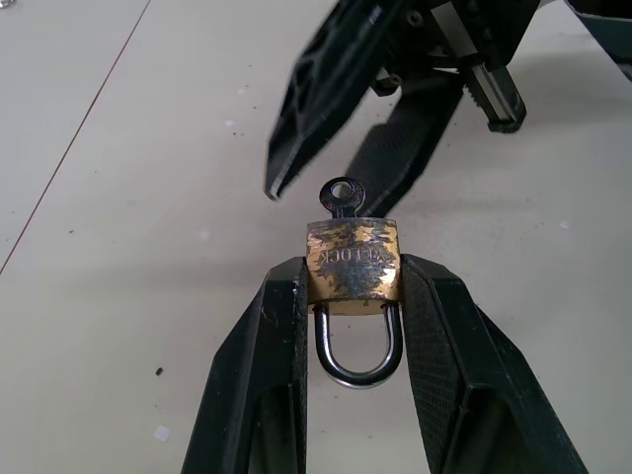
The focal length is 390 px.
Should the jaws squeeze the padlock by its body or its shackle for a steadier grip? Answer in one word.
Body
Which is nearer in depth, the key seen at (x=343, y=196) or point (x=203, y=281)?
the key seen at (x=343, y=196)
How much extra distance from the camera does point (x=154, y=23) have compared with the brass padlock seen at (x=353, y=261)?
around 230 millimeters
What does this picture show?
Black gripper jaws hold a worn brass padlock with a key in it above a pale, speckled surface, with another black gripper close by.
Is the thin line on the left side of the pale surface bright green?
No, it's dark red.
